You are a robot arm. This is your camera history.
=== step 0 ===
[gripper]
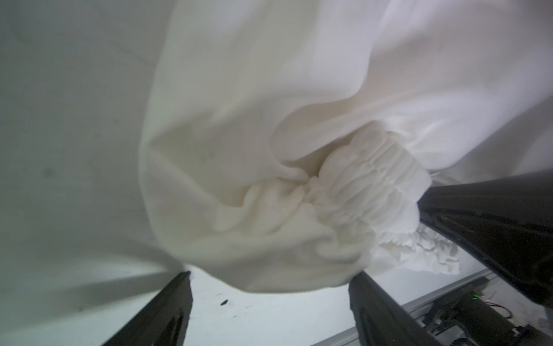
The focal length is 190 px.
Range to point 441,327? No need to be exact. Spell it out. three hundred thirty-five millimetres
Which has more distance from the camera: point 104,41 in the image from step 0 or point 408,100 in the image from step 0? point 408,100 in the image from step 0
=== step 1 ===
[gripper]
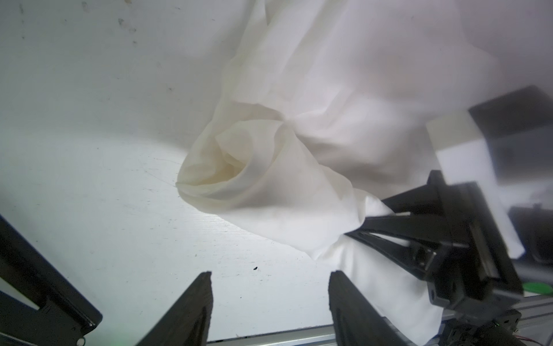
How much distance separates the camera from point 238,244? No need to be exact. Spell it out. two hundred five millimetres
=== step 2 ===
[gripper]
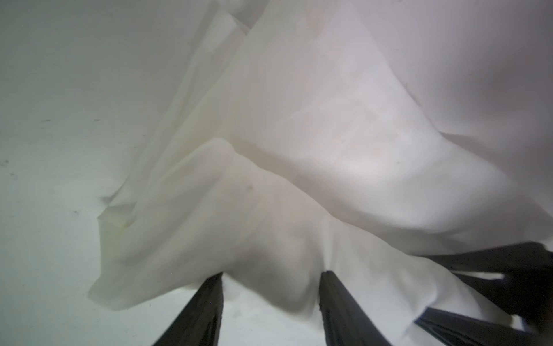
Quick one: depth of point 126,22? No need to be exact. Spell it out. ninety-nine millimetres
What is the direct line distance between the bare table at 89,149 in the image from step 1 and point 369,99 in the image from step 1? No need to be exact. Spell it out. two hundred forty-nine millimetres
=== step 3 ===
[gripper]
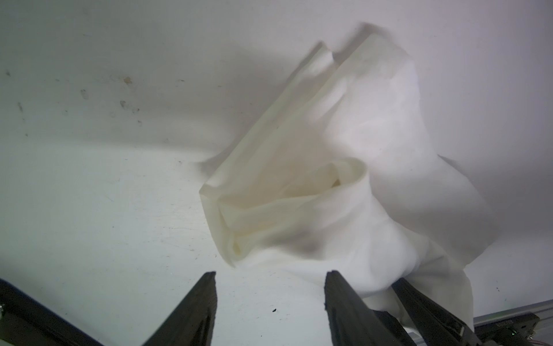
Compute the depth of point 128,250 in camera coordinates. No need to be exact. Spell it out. one hundred sixty-one millimetres
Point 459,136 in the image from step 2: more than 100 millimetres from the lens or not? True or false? true
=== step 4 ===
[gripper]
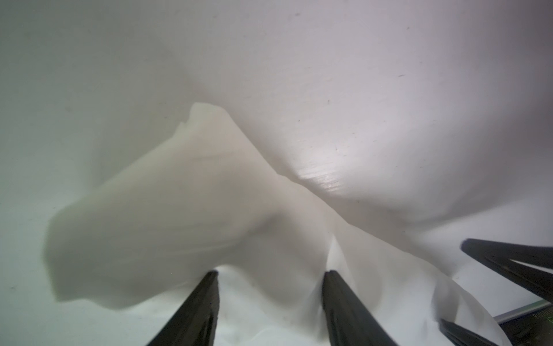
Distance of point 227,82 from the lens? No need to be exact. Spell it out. one hundred two millimetres
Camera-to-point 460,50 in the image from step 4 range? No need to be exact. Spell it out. one hundred seventeen millimetres
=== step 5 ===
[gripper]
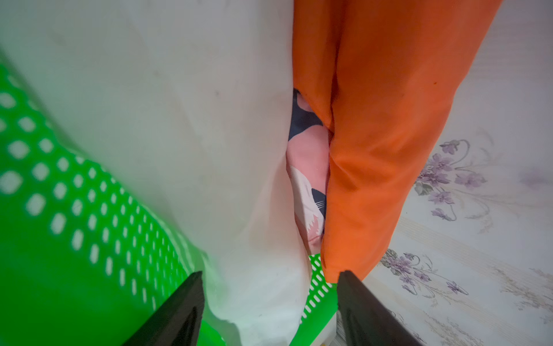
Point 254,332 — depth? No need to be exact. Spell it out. one hundred fifty-seven millimetres
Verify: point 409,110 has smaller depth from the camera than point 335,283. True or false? true
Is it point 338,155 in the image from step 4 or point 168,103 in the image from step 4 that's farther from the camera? point 338,155 in the image from step 4
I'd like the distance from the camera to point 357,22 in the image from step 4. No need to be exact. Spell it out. one hundred one millimetres
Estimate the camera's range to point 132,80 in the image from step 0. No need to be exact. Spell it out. sixty millimetres
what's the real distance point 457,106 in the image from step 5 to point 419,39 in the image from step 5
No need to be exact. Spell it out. one hundred thirty-eight millimetres
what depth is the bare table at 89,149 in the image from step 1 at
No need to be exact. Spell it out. one hundred fifty-two millimetres
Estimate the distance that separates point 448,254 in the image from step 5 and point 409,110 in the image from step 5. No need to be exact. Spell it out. two hundred seventy-one millimetres
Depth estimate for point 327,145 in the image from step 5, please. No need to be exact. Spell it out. one hundred sixty-six millimetres
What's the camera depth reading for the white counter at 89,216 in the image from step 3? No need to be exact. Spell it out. one hundred forty-six millimetres
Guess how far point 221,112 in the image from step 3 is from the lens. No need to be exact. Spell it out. one hundred forty-four millimetres
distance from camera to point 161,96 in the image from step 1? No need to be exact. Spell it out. one hundred fifty-five millimetres
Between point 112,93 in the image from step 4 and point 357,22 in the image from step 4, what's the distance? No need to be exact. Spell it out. one hundred twenty-nine millimetres
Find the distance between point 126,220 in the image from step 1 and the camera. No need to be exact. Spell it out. one hundred seventy-one millimetres
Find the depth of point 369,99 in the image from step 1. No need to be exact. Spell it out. one hundred ninety-two millimetres
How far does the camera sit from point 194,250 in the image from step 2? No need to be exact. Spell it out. ninety-seven millimetres
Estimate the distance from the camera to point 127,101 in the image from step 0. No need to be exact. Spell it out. sixty-two millimetres
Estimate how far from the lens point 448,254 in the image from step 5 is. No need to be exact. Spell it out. two hundred seventy-three millimetres
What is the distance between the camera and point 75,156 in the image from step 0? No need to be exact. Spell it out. sixty-two millimetres
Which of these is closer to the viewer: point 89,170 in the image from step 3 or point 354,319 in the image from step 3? point 354,319 in the image from step 3
